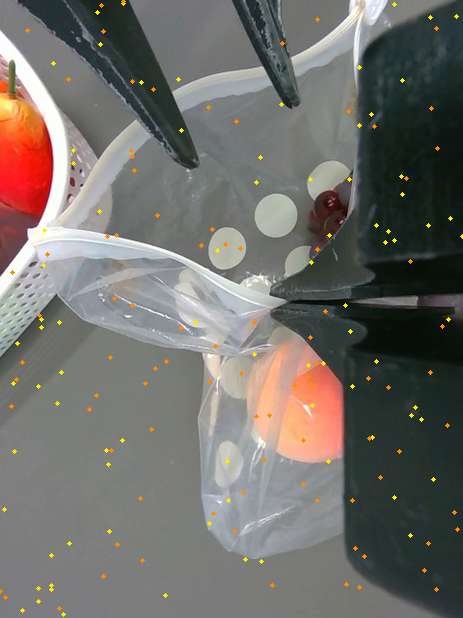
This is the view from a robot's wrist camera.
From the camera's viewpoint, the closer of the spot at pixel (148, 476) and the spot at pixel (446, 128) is the spot at pixel (446, 128).
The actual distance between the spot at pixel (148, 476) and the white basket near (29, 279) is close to 18.7 centimetres.
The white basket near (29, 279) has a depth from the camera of 28.7 centimetres.
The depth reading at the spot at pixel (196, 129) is 28.3 centimetres.
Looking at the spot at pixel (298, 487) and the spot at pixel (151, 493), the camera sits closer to the spot at pixel (298, 487).
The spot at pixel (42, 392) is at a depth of 36.2 centimetres.
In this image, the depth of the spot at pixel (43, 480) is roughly 35.8 centimetres.
